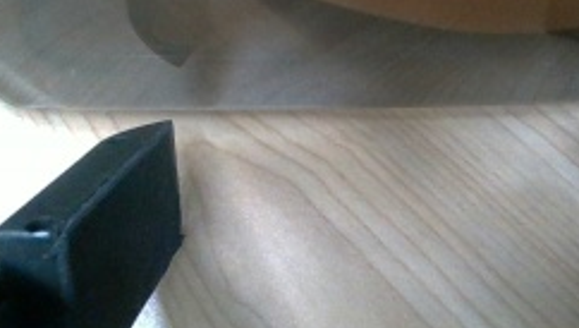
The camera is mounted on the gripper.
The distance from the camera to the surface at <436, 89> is 10 centimeters.
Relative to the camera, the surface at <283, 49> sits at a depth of 8 centimeters.
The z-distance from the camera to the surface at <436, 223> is 10 centimeters.
